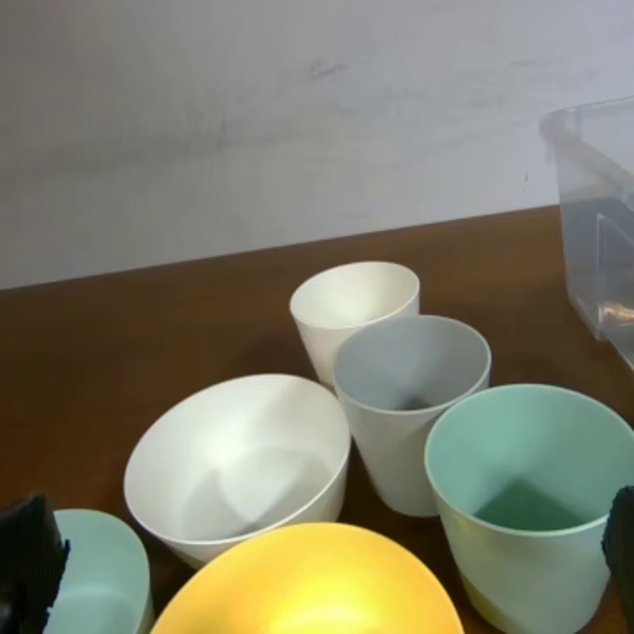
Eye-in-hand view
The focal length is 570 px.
Suppose the right side of the image were blacked out. Would the mint cup at pixel (532, 451) be hidden?
(1) no (2) yes
(2) yes
With pixel x growing to the right, is the gripper's x-coordinate smaller or larger than the mint cup at pixel (532, 451)'s in the camera image?
(1) larger (2) smaller
(2) smaller
